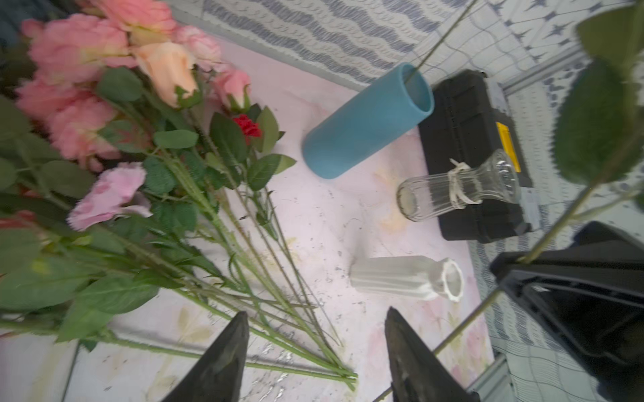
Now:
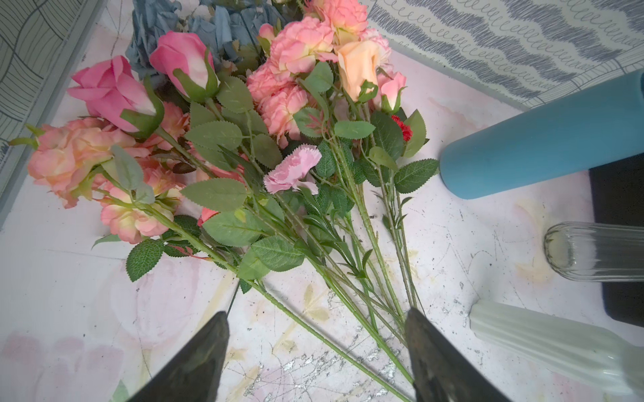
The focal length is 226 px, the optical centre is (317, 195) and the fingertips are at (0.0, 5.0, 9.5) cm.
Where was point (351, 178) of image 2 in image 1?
[197, 188]
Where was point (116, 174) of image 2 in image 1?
out of view
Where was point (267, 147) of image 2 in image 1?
[71, 175]
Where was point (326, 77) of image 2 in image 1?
[131, 84]
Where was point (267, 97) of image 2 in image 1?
[51, 113]
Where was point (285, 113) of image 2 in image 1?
[81, 131]
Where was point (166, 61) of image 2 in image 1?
out of view
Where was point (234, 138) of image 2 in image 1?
[3, 174]
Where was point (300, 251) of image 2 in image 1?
[144, 282]
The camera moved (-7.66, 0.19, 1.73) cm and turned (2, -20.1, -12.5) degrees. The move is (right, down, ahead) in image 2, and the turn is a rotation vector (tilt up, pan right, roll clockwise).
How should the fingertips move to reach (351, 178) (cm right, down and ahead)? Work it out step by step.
In image 1: (197, 188)
Lens distortion: small
Without the rotation = (197, 188) rotated by (-2, 20.1, 12.5) degrees = (288, 181)
Disparity in x = 288 - 351 = -63 px
Pixels from centre = 288 - 317 = -29 px
Depth = (focal length * move right - pixels from centre * move ahead) / disparity = (226 * (-7.66) - (-29) * 1.73) / (-63) = (-1731.16 - (-50.17)) / (-63) = -1680.99 / (-63) = 26.7 cm
Right of the camera ≈ 4.1 cm
Down from the camera ≈ -1.8 cm
From the fingertips = (right, down, depth) - fingertips = (4.1, -1.8, 26.7) - (0.0, 5.0, 9.5) = (4.1, -6.8, 17.2) cm
Is that point where the fingertips would close? no
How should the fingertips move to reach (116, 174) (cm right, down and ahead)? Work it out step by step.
In image 1: out of view, so can't triangulate
Estimated depth ≈ 18.7 cm
Right of the camera = (x - centre x) * depth / focal length = (116 - 317) * 18.7 / 226 = -16.6 cm
Down from the camera = (y - centre y) * depth / focal length = (174 - 195) * 18.7 / 226 = -1.7 cm
From the fingertips = (right, down, depth) - fingertips = (-16.6, -1.7, 18.7) - (0.0, 5.0, 9.5) = (-16.6, -6.7, 9.2) cm
Is that point where the fingertips would close? no
